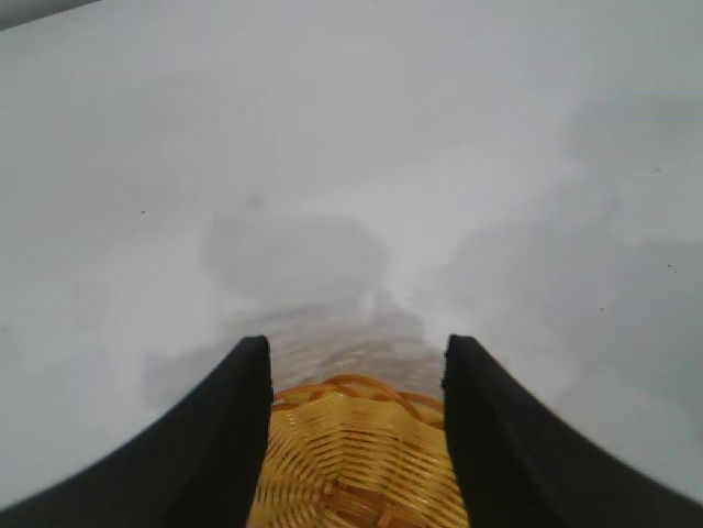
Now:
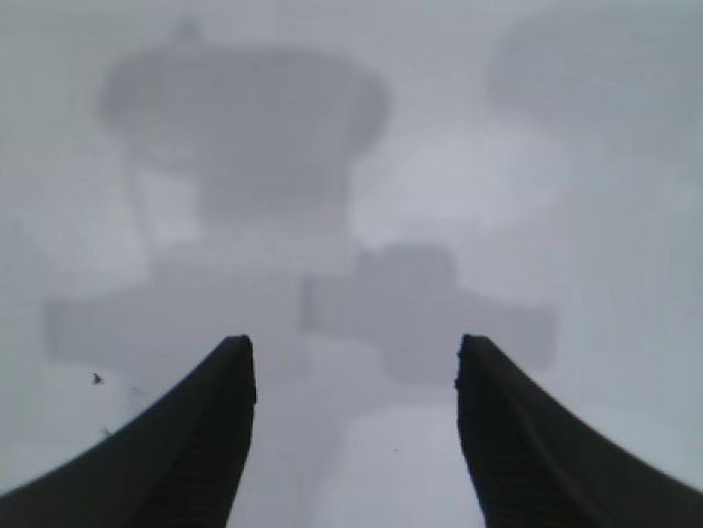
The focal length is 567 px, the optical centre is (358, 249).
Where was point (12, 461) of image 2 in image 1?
out of view
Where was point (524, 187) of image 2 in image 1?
out of view
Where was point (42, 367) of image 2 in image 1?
out of view
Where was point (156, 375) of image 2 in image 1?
out of view
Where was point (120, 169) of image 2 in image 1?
out of view
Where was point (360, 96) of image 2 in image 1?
out of view
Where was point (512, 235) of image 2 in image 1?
out of view
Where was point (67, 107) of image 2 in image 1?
out of view
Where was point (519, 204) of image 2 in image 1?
out of view
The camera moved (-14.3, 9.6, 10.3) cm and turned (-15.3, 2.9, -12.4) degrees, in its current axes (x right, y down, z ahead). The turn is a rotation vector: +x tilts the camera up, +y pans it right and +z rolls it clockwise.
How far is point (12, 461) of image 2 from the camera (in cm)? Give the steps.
In image 1: out of view, so can't triangulate
Depth ≈ 19.5 cm
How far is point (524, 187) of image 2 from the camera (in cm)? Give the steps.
In image 1: out of view, so can't triangulate
Depth ≈ 18.4 cm
